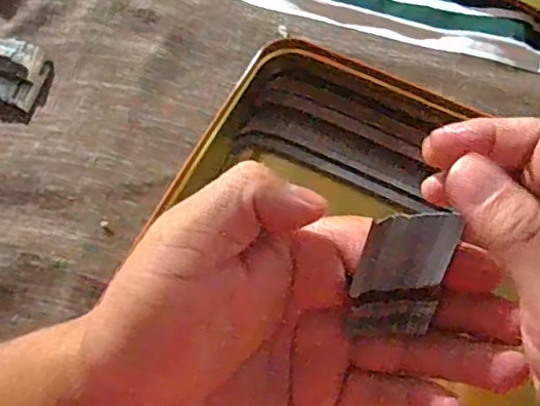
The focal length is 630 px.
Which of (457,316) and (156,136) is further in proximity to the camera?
(156,136)

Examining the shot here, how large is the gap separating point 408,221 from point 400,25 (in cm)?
21.7

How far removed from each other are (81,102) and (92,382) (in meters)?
0.210

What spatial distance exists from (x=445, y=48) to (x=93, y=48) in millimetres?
221

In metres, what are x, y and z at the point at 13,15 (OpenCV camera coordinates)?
(-0.159, -0.119, 0.409)

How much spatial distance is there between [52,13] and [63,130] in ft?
0.282

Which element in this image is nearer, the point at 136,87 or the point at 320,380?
the point at 320,380

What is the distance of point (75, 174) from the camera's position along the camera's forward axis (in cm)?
36.4

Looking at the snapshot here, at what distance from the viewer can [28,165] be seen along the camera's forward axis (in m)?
0.366

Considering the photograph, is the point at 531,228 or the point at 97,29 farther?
the point at 97,29

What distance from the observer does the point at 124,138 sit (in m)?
0.371

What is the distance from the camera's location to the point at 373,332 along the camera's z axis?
240 millimetres

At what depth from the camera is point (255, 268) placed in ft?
0.737

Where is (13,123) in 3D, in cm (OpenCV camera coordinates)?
(-14.5, -4.7, 38.1)

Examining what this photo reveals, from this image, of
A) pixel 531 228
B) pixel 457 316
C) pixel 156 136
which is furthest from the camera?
pixel 156 136

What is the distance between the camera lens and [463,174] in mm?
209

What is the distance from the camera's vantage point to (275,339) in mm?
240

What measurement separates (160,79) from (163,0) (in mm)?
58

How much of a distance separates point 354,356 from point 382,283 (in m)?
0.033

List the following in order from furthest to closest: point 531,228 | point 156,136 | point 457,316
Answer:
point 156,136 > point 457,316 > point 531,228

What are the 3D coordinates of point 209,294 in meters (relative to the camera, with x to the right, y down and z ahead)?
(-0.018, 0.029, 0.212)

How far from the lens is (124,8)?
40.2 centimetres

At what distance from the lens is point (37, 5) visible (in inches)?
16.07
